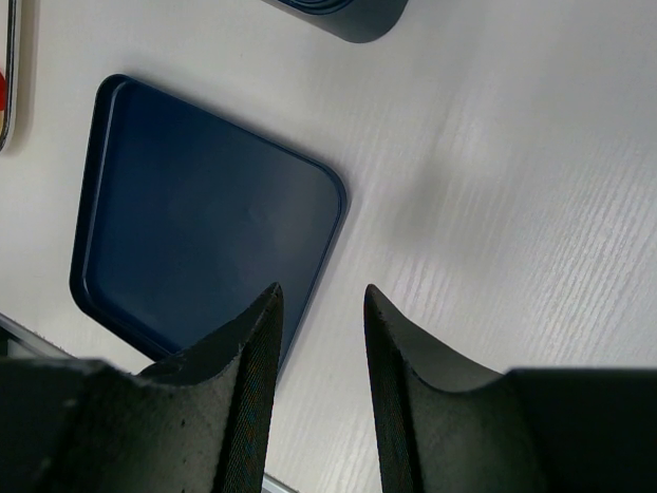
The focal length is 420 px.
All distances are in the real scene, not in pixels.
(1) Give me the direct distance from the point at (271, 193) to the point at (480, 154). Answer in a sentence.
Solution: The point at (480, 154) lies at a distance from the point at (271, 193) of about 11.8 cm.
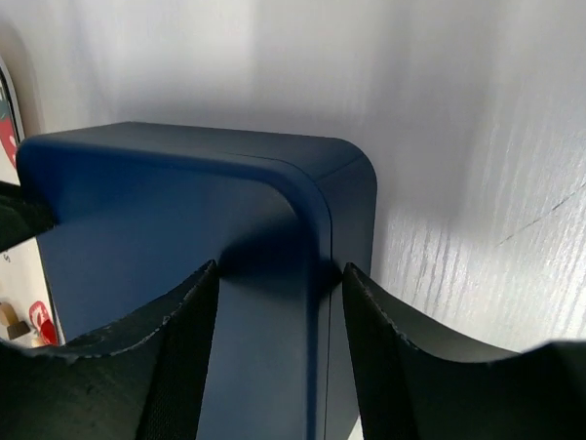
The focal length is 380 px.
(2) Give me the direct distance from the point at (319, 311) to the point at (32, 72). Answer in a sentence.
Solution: The point at (32, 72) lies at a distance from the point at (319, 311) of about 27.7 cm.
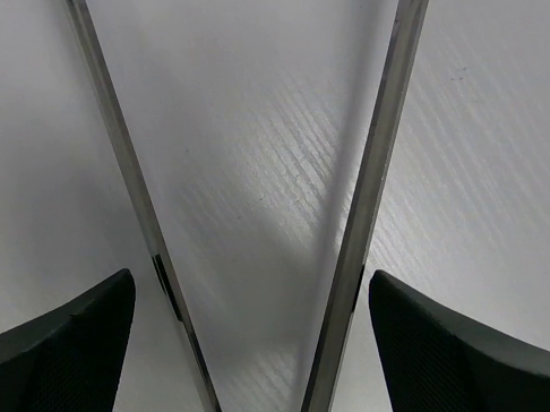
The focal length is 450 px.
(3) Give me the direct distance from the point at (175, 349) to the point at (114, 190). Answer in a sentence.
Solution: The point at (114, 190) lies at a distance from the point at (175, 349) of about 5.8 cm.
